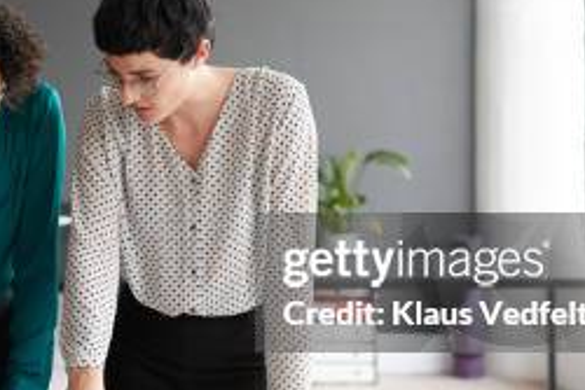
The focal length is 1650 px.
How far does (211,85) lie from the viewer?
257 centimetres

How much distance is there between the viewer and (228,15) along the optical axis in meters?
6.87

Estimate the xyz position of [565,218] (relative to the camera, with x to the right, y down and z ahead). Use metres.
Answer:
(1.09, 0.09, 6.74)

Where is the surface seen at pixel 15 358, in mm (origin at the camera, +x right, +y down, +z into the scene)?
(-434, 258, 2569)

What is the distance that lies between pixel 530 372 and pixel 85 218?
4647 millimetres

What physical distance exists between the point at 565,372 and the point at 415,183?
103 centimetres

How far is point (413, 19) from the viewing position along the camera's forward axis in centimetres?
699

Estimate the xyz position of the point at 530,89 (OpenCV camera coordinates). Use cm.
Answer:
(96, -43, 677)

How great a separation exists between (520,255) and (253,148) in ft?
13.8

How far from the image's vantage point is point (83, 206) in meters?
2.50

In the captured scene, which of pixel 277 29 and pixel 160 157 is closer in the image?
pixel 160 157

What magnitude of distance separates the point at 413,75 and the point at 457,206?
0.58 meters

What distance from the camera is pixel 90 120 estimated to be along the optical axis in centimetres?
254

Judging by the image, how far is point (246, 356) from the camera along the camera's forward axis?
105 inches

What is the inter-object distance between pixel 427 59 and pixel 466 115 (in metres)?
0.29

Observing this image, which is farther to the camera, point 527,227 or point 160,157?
point 527,227

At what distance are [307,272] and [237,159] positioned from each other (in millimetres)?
203

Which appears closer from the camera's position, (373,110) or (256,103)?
(256,103)

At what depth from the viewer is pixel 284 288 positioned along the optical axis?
255 cm

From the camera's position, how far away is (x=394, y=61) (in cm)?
700

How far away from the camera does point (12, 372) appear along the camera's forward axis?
8.39 feet
